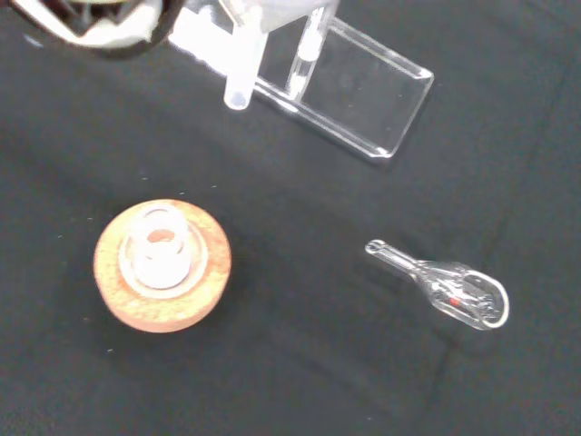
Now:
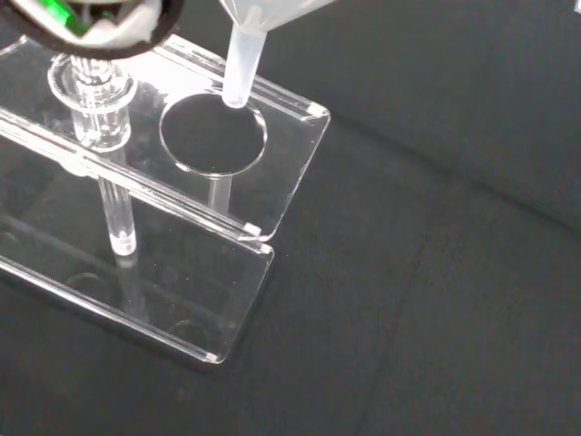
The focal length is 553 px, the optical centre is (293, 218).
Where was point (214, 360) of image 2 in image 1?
[384, 153]
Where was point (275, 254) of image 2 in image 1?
[434, 79]
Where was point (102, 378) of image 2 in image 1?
[292, 154]
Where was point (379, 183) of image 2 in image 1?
[524, 33]
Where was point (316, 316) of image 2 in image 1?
[468, 134]
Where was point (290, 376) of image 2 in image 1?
[447, 178]
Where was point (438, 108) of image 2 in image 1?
out of view
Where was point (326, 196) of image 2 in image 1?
[476, 38]
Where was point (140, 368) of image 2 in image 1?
[322, 152]
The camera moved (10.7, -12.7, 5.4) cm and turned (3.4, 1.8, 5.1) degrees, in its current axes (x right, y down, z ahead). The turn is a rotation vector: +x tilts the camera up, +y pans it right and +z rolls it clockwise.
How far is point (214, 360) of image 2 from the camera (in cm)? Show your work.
In image 1: (384, 153)
Lens distortion: small
With the camera's turn undone = (384, 153) rotated by (-3.4, -1.8, -5.1) degrees = (361, 179)
Disparity in y = 179 - 360 = -181 px
Pixels from centre = 179 - 218 = -39 px
Depth = (focal length * move down - pixels from centre * move ahead) / disparity = (553 * (-12.7) - (-39) * 5.4) / (-181) = (-7023.1 - (-210.6)) / (-181) = -6812.5 / (-181) = 37.6 cm
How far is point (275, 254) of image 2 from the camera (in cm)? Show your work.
In image 1: (434, 79)
Lens distortion: small
With the camera's turn undone = (434, 79) rotated by (-3.4, -1.8, -5.1) degrees = (403, 103)
Disparity in y = 103 - 254 = -151 px
Pixels from centre = 103 - 218 = -115 px
Depth = (focal length * move down - pixels from centre * move ahead) / disparity = (553 * (-12.7) - (-115) * 5.4) / (-151) = (-7023.1 - (-621)) / (-151) = -6402.1 / (-151) = 42.4 cm
